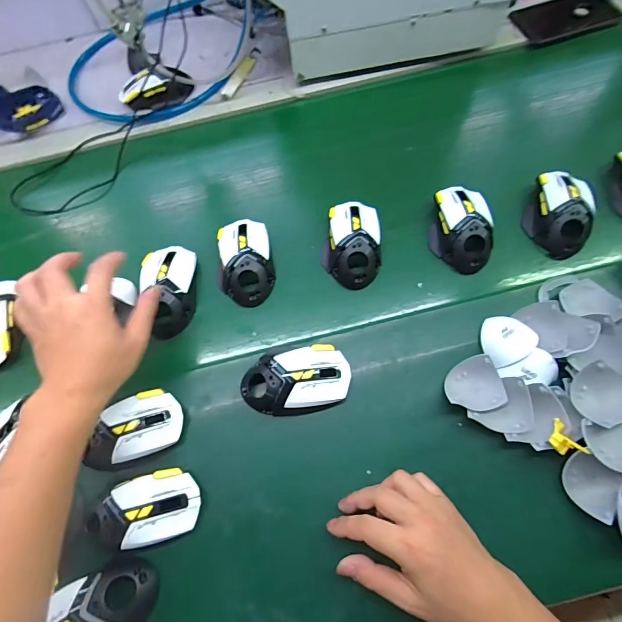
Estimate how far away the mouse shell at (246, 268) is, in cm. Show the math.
Edges: (241, 219), (252, 307)
Actual size ≈ 11.3 cm
Size in the image = √((252 − 241)² + (307 − 219)²) = 89 px
Focal length ≈ 380 px
Distance from the camera = focal length × actual size ÷ size in the image = 380 × 11.3 ÷ 89 = 48.2 cm
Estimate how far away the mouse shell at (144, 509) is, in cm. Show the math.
Edges: (88, 529), (200, 492)
Actual size ≈ 11.6 cm
Size in the image = √((200 − 88)² + (529 − 492)²) = 118 px
Distance from the camera = focal length × actual size ÷ size in the image = 380 × 11.6 ÷ 118 = 37.4 cm
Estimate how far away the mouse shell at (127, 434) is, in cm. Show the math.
Edges: (84, 456), (184, 415)
Actual size ≈ 11.5 cm
Size in the image = √((184 − 84)² + (456 − 415)²) = 108 px
Distance from the camera = focal length × actual size ÷ size in the image = 380 × 11.5 ÷ 108 = 40.5 cm
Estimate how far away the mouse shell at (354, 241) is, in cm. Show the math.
Edges: (356, 201), (353, 290)
Actual size ≈ 11.4 cm
Size in the image = √((356 − 353)² + (290 − 201)²) = 89 px
Distance from the camera = focal length × actual size ÷ size in the image = 380 × 11.4 ÷ 89 = 48.7 cm
